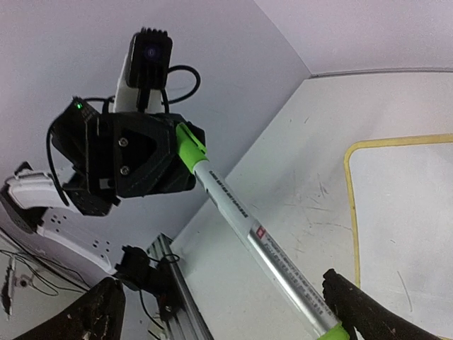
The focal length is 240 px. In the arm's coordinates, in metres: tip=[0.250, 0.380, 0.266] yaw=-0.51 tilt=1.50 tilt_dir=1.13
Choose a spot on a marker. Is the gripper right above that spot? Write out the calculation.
Marker: pixel (248, 227)
Going straight down, the gripper lands: below the image
Gap right in the image ≈ 0.022 m
Gap up in the image ≈ 0.017 m
Image right, in the arm's axes = (cos(yaw), sin(yaw)) = (cos(-0.51), sin(-0.51)) = (0.873, -0.488)
Image up, in the arm's axes = (-sin(yaw), cos(yaw)) = (0.488, 0.873)
Move = gap right * image right + gap up * image up = 0.022 * (0.873, -0.488) + 0.017 * (0.488, 0.873) = (0.028, 0.004) m
New position = tip + move = (0.250, 0.380) + (0.028, 0.004) = (0.278, 0.384) m
Distance to move = sqrt(0.028^2 + 0.004^2) = 0.028 m
Lined up (within 0.02 m)? 0.028 >= 0.02, so no
